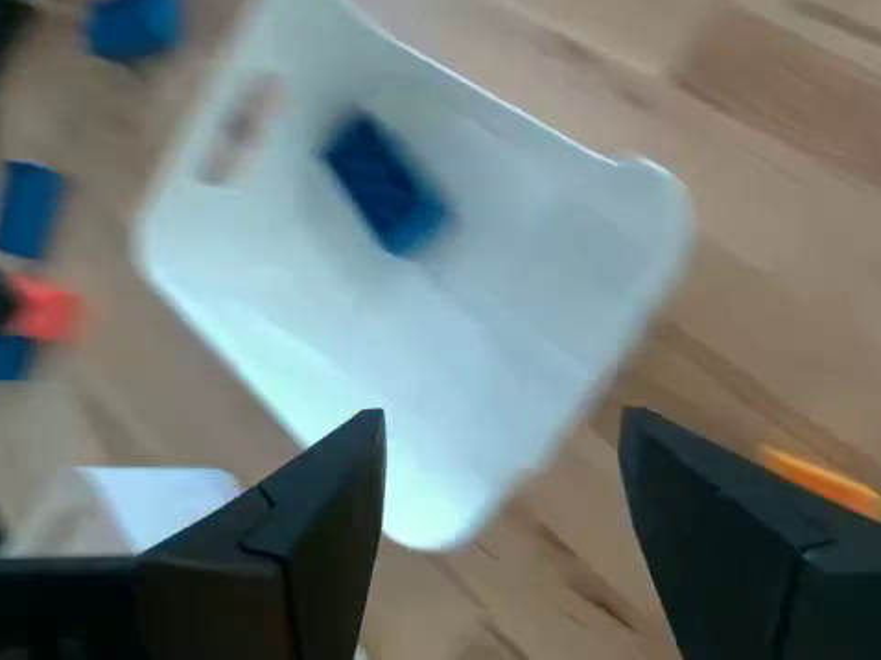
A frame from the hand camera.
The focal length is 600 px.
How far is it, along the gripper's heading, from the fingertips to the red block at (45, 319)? Roughly 27.2 centimeters.
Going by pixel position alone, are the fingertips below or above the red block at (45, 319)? Below.
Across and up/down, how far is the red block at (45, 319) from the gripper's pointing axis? Left: 27.7 centimeters, down: 7.5 centimeters.
